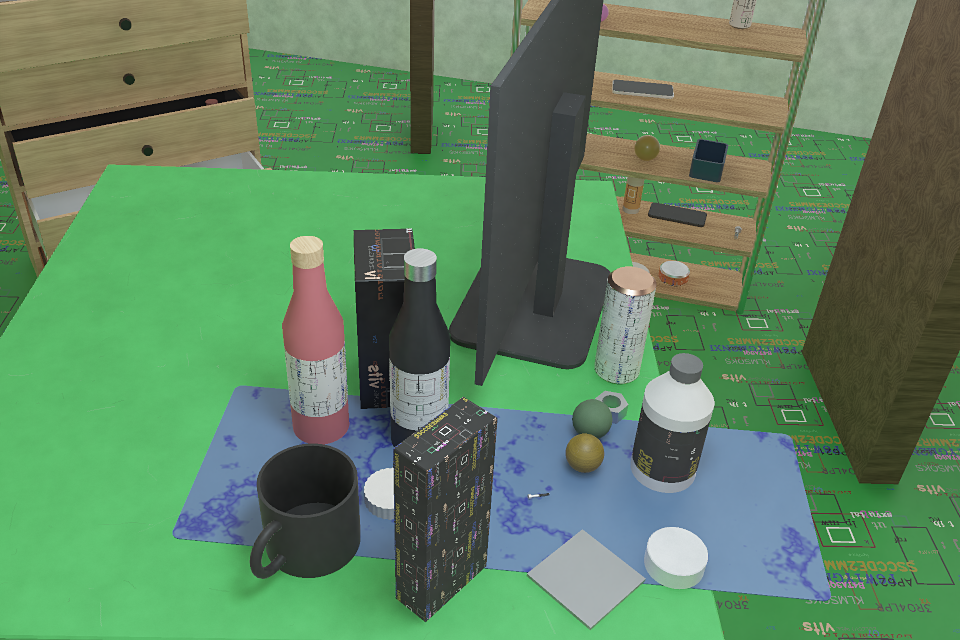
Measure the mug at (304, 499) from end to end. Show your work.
Actual size ≈ 12.0 cm
Endpoints: (303, 444), (306, 577)
Size in pixels = √((306 - 303)² + (577 - 444)²) = 133 px
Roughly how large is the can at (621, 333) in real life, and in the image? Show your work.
Actual size ≈ 13.9 cm
Endpoints: (612, 383), (634, 267)
Size in pixels = √((634 - 612)² + (383 - 267)²) = 118 px
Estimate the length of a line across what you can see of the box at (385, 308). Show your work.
Actual size ≈ 19.5 cm
Endpoints: (383, 229), (388, 407)
Size in pixels = √((388 - 383)² + (407 - 229)²) = 178 px
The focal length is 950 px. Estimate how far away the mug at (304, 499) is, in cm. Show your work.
Depth = focal length × actual size / size in pixels = 950 × 12.0 / 133 = 85.7 cm
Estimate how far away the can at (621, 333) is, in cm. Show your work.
Depth = focal length × actual size / size in pixels = 950 × 13.9 / 118 = 111.9 cm
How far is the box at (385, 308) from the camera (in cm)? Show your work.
Depth = focal length × actual size / size in pixels = 950 × 19.5 / 178 = 104.1 cm
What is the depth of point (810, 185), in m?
3.209
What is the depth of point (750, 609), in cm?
184.6
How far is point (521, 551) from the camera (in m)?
0.894
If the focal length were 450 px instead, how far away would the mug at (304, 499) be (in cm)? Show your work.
Depth = focal length × actual size / size in pixels = 450 × 12.0 / 133 = 40.6 cm
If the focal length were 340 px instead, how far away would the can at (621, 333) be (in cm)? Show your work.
Depth = focal length × actual size / size in pixels = 340 × 13.9 / 118 = 40.1 cm
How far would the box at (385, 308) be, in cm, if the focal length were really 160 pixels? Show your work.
Depth = focal length × actual size / size in pixels = 160 × 19.5 / 178 = 17.5 cm
